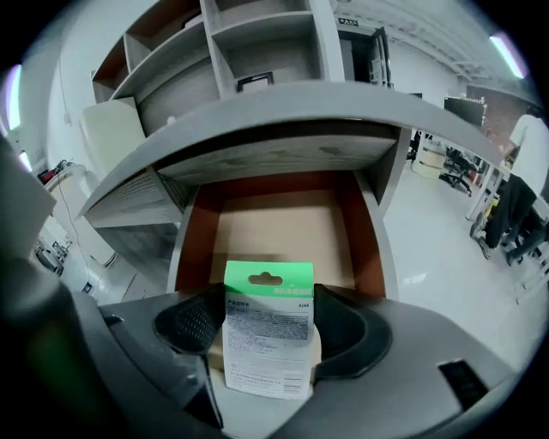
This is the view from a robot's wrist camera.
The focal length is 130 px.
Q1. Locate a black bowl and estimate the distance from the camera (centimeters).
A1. This photo doesn't show any black bowl.

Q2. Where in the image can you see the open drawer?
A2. <366, 244>

